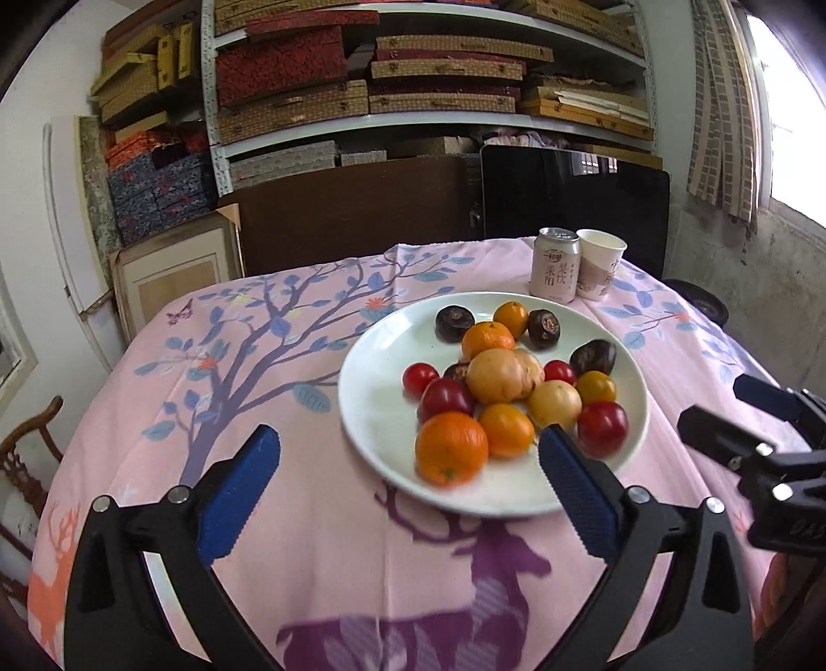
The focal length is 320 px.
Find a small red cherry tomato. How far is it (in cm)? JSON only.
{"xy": [419, 376], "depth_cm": 25.9}
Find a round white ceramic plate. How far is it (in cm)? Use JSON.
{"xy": [380, 439], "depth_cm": 21.4}
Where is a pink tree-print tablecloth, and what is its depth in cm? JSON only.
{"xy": [248, 372], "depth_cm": 31.0}
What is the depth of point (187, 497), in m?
0.061
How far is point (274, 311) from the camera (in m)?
0.416
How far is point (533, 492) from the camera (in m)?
0.180
